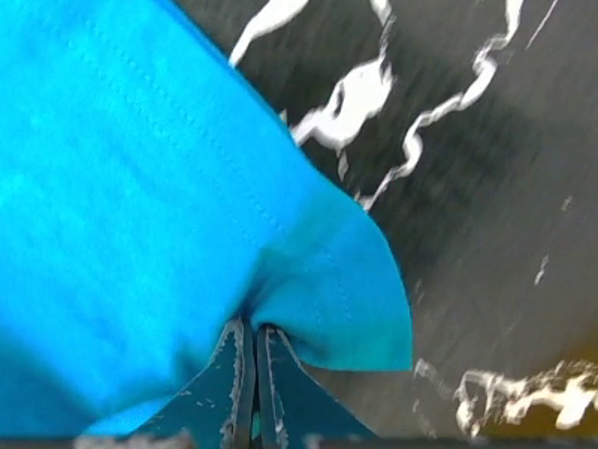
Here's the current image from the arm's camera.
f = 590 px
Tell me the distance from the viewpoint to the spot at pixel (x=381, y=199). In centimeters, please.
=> 14.6
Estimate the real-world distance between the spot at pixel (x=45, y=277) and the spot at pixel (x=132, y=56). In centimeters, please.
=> 5.8
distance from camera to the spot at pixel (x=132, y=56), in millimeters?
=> 134
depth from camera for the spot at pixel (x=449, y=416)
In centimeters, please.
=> 15.8
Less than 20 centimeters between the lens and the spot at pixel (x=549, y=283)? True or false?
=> True.
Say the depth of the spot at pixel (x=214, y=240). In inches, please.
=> 5.6
